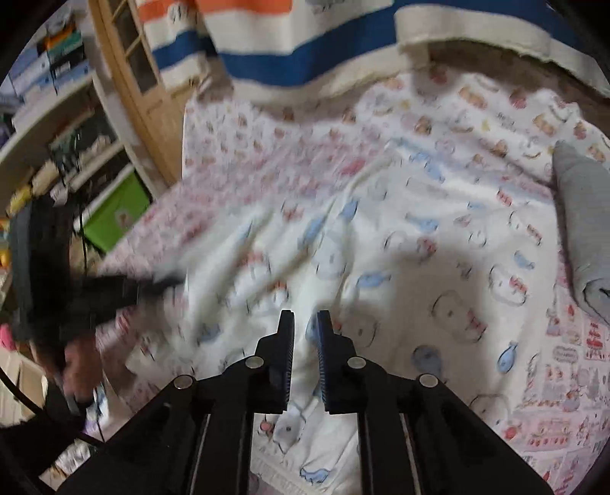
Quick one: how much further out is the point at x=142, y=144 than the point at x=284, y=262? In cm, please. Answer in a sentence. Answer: Measured from the camera, the point at x=142, y=144 sits behind the point at x=284, y=262 by 72.9 cm.
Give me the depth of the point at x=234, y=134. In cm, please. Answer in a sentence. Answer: From the look of it, the point at x=234, y=134 is 51.2 cm from the camera.
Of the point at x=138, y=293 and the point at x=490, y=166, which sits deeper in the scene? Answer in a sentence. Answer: Between the point at x=138, y=293 and the point at x=490, y=166, the object deeper in the scene is the point at x=490, y=166.
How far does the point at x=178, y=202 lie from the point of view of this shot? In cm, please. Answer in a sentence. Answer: In this image, the depth of the point at x=178, y=202 is roughly 39.4 cm.
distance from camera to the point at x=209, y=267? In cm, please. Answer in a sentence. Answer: Seen from the camera, the point at x=209, y=267 lies at a depth of 25.4 cm.
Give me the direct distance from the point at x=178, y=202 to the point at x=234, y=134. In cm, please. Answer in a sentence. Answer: distance from the point at x=178, y=202 to the point at x=234, y=134 is roughly 24.2 cm
